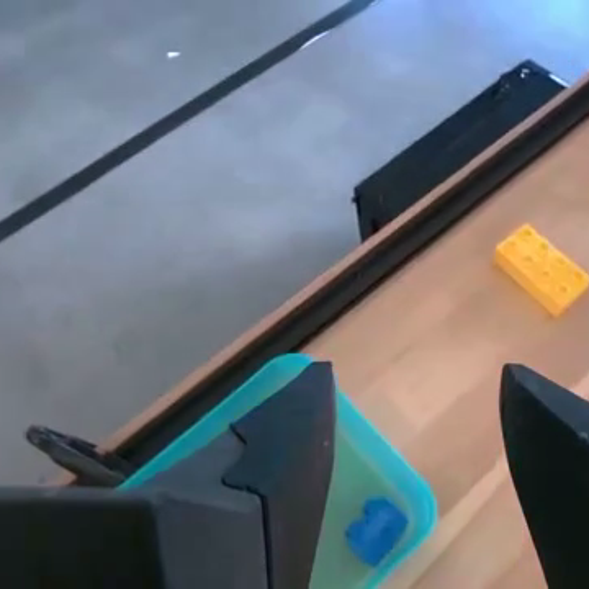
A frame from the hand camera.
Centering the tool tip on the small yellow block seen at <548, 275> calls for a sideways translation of 11.7 centimetres to the right.
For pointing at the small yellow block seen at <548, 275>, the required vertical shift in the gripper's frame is down.
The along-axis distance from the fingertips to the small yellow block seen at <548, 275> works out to 26.4 centimetres.
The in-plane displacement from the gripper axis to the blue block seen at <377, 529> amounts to 0.6 centimetres to the left and 14.7 centimetres down.
